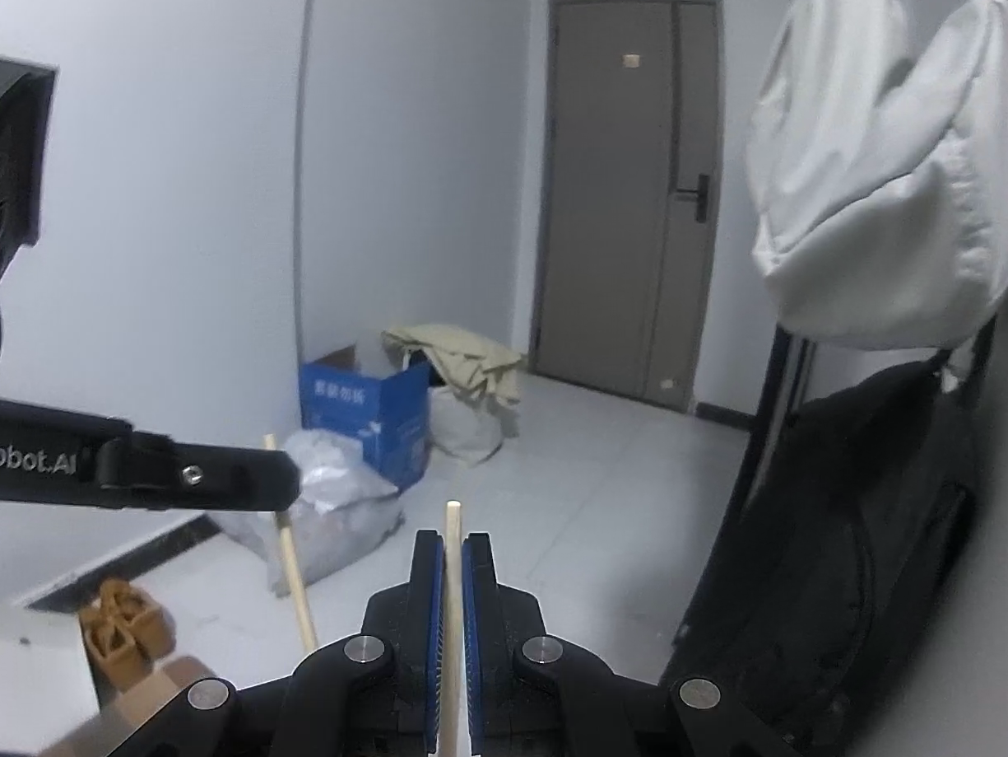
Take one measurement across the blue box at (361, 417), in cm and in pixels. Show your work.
Real size: about 36.2 cm
Edges: (302, 416), (428, 420)
Apparent size = sqrt((428 - 302)^2 + (420 - 416)^2) = 126 px
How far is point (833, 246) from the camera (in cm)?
17.2
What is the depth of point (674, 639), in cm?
95.5
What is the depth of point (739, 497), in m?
0.783
